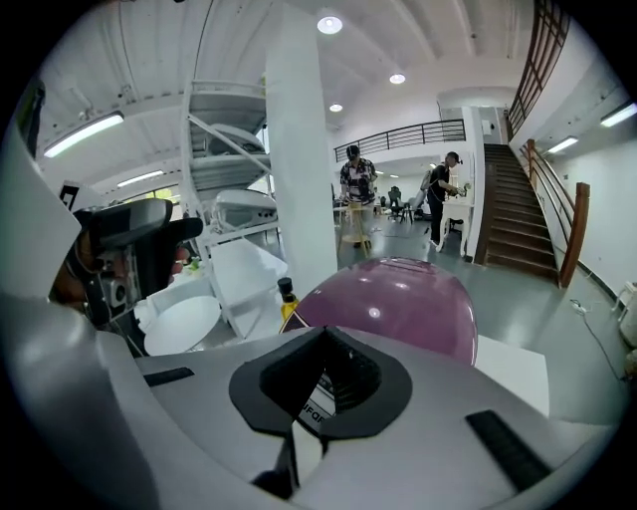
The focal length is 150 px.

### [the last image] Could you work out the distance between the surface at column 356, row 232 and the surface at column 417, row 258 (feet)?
3.2 feet

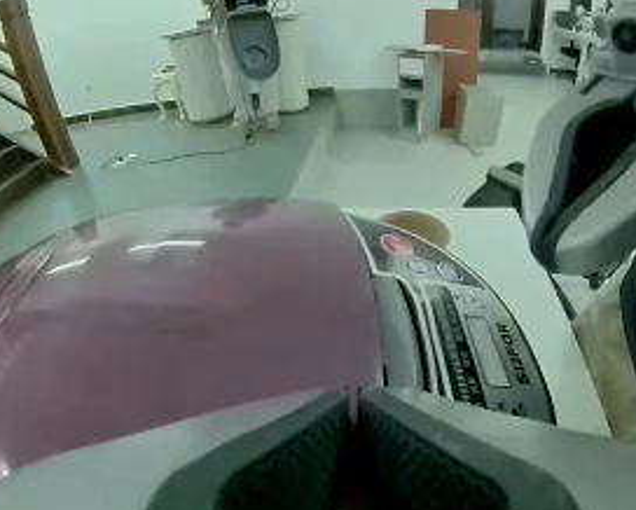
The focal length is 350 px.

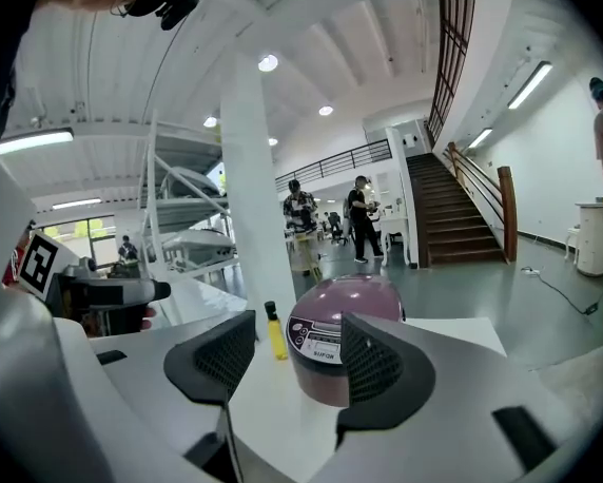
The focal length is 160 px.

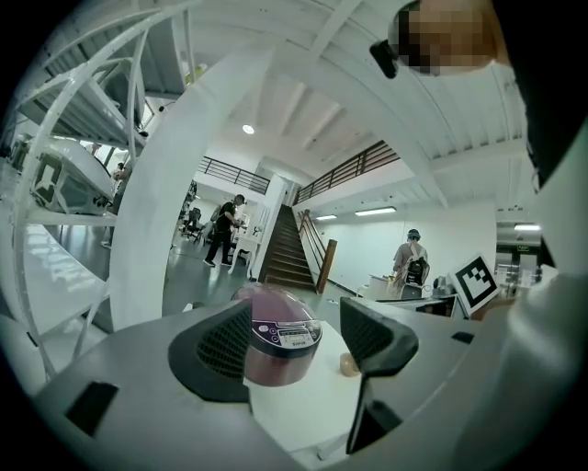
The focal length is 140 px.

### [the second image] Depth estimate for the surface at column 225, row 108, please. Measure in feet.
8.9 feet

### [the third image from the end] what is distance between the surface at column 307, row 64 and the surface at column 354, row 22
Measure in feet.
1.8 feet

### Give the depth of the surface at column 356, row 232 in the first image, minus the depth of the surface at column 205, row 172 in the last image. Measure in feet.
-10.6 feet

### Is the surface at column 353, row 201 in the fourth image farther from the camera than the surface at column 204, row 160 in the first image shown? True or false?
true

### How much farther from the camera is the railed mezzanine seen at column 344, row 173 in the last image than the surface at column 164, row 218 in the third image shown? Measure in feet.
8.9 feet

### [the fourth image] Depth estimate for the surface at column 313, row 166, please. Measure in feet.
24.5 feet

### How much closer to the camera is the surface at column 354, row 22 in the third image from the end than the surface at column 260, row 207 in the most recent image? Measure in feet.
6.0 feet

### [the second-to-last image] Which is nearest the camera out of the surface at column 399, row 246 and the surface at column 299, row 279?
the surface at column 299, row 279

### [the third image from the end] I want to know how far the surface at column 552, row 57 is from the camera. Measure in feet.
12.9 feet

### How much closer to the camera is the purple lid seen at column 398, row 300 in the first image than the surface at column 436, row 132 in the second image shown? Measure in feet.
8.2 feet

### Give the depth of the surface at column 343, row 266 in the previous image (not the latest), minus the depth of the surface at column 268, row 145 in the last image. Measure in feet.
-11.4 feet

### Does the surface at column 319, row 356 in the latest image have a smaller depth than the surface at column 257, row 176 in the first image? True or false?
true

